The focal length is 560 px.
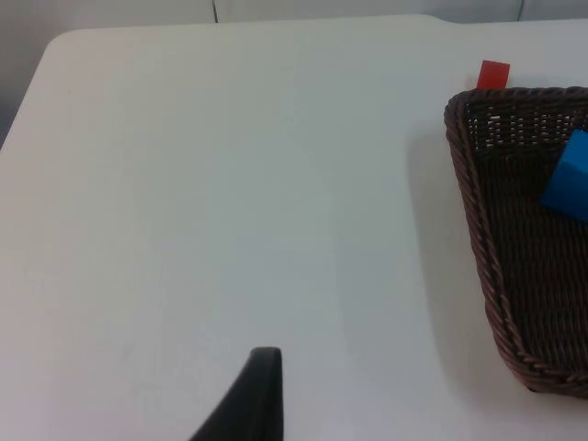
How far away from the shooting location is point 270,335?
0.441 m

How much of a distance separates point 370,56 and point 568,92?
0.239 metres

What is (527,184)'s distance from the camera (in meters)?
0.523

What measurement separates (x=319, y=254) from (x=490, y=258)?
0.482 ft

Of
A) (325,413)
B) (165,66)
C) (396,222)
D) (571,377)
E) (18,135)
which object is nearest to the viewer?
(571,377)

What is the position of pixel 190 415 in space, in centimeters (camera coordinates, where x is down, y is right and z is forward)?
(13.2, -7.6, 40.3)

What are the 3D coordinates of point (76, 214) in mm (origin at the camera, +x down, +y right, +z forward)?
(-15, -205, 527)

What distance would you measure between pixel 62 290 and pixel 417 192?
328 mm

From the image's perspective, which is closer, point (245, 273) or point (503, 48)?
point (245, 273)

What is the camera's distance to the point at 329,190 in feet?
1.769

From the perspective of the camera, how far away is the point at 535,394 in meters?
0.408

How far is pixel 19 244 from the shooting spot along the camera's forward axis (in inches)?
19.90

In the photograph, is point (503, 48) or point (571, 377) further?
point (503, 48)

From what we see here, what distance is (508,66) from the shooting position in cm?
60.4

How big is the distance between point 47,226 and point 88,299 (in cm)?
9.7

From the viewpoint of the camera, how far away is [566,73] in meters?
0.647

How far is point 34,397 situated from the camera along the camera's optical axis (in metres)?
0.414

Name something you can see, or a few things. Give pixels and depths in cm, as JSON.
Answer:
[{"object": "large blue block", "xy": [570, 179], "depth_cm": 46.6}, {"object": "basket", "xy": [473, 211], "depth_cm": 42.9}]
